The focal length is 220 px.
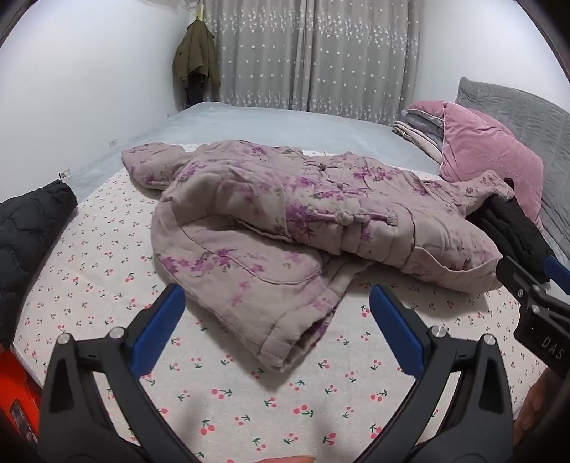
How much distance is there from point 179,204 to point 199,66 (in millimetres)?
2097

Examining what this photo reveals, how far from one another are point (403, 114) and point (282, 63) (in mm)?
1393

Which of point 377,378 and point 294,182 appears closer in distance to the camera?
point 377,378

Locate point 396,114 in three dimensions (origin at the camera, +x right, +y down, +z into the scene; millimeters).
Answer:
(1389, -1290, 2003)

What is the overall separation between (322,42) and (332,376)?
2572 mm

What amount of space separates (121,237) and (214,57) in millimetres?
2264

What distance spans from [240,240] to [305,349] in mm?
145

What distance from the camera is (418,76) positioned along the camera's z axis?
172.9 cm

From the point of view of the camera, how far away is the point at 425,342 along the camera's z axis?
5.7cm

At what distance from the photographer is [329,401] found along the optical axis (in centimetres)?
15.0

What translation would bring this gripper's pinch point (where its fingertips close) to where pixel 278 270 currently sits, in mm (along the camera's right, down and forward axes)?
(3, 10, 88)

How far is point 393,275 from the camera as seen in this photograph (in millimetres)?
276

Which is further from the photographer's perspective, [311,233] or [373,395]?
[311,233]

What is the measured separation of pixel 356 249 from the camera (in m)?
0.236

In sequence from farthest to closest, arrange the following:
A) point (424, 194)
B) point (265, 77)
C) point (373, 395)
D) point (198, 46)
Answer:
point (265, 77) > point (198, 46) > point (424, 194) > point (373, 395)

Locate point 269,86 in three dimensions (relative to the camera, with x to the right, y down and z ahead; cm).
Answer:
(-6.5, -149.3, 200.5)

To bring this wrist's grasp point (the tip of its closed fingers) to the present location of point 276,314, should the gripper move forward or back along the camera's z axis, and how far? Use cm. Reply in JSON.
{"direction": "forward", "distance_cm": 3.6}

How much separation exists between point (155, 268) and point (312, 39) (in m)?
2.486

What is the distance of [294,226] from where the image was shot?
246mm

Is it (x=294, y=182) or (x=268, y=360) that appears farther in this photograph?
(x=294, y=182)

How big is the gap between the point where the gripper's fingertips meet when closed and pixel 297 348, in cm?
9.1

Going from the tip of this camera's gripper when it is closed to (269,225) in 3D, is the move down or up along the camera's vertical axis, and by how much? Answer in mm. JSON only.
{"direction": "up", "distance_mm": 35}

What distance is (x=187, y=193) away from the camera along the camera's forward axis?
0.869 feet

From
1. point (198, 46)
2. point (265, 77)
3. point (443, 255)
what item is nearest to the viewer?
point (443, 255)

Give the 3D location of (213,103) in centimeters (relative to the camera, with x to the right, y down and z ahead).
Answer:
(-44.0, -86.9, 133.9)

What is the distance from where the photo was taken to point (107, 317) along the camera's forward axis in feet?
0.632

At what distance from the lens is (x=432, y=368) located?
45 millimetres
